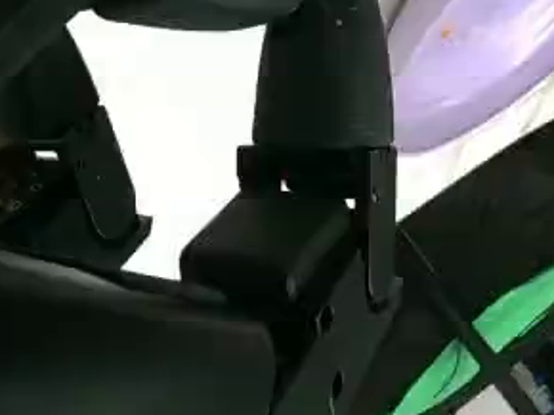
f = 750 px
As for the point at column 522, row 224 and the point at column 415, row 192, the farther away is the point at column 522, row 224.
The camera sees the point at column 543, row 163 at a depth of 0.998 m.
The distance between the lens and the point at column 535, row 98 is 0.557 m.
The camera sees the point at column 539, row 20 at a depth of 0.399 m.
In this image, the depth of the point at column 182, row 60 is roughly 0.243 m.
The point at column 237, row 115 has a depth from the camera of 0.295 m.
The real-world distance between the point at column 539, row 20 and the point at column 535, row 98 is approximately 0.167 m.
